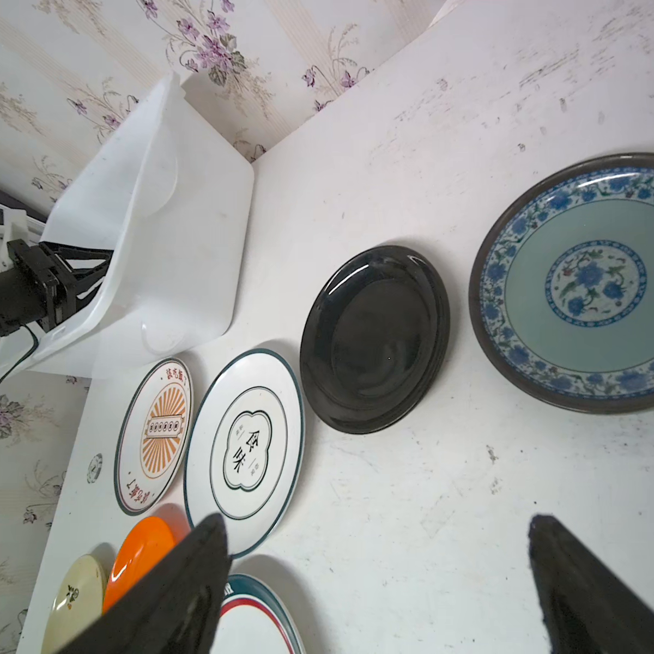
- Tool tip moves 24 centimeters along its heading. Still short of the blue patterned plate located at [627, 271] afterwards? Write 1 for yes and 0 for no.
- 0
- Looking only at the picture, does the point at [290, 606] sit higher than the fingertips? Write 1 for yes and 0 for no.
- 0
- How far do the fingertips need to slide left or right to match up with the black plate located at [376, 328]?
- right 0.5 centimeters
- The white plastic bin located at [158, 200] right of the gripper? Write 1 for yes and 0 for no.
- 0
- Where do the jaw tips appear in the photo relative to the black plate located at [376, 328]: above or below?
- below
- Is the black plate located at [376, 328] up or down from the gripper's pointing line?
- down
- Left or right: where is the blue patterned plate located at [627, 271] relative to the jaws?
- right
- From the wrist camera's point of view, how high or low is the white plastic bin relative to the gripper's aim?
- up 2.3 centimeters
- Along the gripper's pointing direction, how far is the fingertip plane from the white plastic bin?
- about 33.6 centimeters
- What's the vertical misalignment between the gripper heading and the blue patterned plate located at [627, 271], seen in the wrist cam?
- up 1.6 centimeters
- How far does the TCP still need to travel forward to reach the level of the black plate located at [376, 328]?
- about 21.6 centimeters
